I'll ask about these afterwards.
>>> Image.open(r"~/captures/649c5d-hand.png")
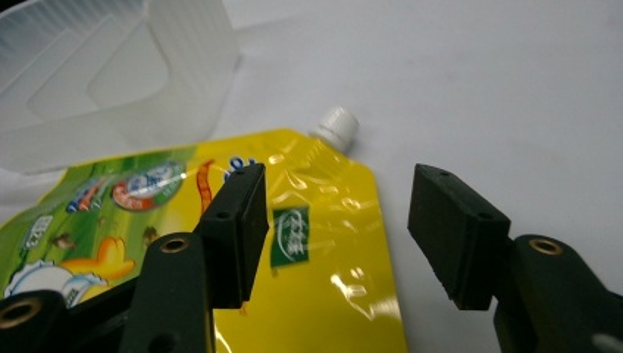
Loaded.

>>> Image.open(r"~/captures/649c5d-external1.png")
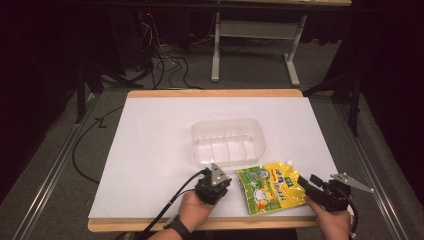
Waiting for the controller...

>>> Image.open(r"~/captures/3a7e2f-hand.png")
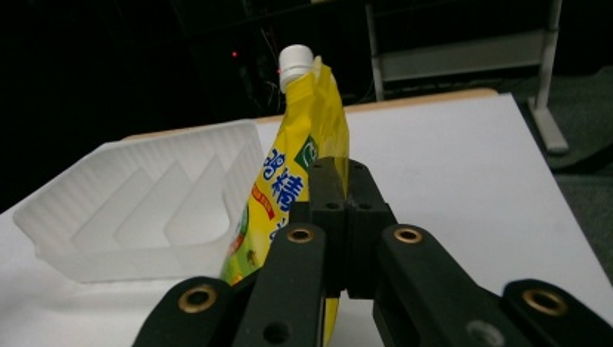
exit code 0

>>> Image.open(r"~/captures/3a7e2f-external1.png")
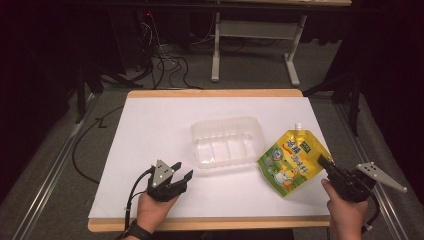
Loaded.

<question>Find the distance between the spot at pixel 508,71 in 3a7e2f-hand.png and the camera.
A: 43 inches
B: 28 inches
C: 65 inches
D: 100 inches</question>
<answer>C</answer>
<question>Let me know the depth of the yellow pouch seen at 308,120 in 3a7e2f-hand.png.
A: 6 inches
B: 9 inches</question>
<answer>A</answer>
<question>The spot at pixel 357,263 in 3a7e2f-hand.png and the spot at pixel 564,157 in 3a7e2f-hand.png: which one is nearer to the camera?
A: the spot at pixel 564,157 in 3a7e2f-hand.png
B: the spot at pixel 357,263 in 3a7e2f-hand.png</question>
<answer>B</answer>
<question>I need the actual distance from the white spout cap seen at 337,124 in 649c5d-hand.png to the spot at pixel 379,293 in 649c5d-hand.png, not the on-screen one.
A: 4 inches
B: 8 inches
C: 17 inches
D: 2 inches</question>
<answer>A</answer>
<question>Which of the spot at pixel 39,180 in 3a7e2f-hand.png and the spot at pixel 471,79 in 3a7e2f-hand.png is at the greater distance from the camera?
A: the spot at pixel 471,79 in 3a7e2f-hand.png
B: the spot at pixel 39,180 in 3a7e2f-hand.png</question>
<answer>A</answer>
